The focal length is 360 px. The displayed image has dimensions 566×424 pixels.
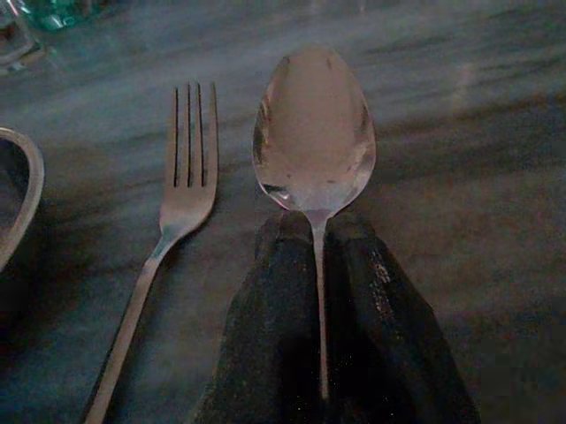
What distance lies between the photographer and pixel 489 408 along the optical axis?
0.068m

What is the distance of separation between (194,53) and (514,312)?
0.665 ft

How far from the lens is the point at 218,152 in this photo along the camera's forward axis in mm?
130

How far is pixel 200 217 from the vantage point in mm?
115

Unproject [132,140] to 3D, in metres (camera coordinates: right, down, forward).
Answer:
(-0.065, -0.029, 0.154)

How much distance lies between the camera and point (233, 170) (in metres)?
0.123

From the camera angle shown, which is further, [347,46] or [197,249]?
[347,46]

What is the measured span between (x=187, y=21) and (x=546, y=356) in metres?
0.272

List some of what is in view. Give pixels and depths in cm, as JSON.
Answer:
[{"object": "spoon", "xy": [314, 132], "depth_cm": 12.4}]

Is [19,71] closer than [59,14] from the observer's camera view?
Yes

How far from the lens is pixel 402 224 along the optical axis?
3.85 inches

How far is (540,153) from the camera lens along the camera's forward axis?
11.2 centimetres

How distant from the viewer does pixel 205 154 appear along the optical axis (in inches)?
5.20

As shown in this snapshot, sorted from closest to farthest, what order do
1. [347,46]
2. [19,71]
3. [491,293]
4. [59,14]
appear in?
[491,293] < [347,46] < [19,71] < [59,14]

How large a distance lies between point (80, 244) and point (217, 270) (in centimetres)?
5.4

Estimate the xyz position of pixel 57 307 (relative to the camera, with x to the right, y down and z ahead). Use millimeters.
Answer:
(-67, 30, 105)

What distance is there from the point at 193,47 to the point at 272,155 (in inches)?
5.23

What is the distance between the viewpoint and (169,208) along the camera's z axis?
122 mm
